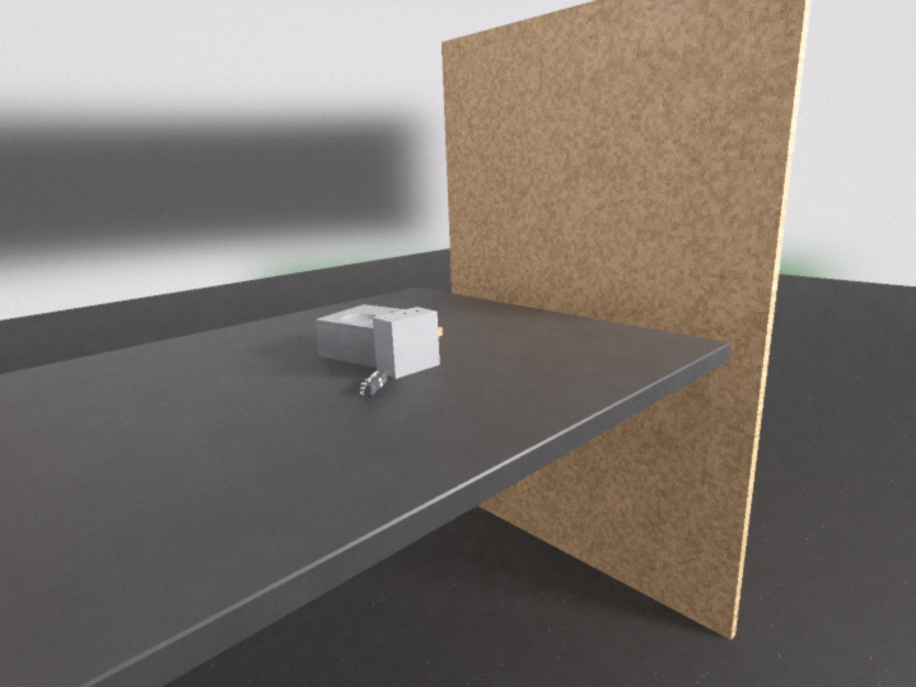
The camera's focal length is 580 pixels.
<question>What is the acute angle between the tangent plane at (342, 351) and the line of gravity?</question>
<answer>0°</answer>
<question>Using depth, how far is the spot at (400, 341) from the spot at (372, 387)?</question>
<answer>8.2 cm</answer>
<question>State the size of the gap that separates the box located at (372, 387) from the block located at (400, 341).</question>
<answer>1.3 cm</answer>
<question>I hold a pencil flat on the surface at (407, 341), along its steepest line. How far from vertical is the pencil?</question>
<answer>0°</answer>
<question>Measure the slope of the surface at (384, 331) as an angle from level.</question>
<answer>90°</answer>
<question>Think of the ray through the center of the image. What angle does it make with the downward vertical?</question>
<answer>73°</answer>
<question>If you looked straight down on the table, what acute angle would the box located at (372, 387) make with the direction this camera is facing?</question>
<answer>15°</answer>
